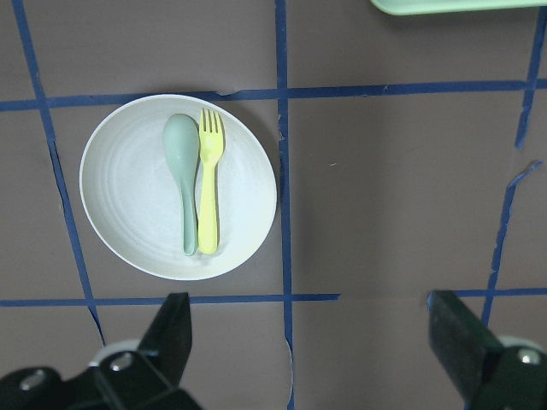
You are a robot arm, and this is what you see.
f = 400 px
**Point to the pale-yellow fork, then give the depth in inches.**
x=208, y=187, 16.3 inches

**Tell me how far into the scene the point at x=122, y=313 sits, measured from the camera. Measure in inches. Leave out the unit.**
19.2

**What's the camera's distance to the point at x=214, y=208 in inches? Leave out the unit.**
16.7

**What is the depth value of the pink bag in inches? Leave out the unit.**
No pink bag in this image.

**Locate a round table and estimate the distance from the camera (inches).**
Not in view.

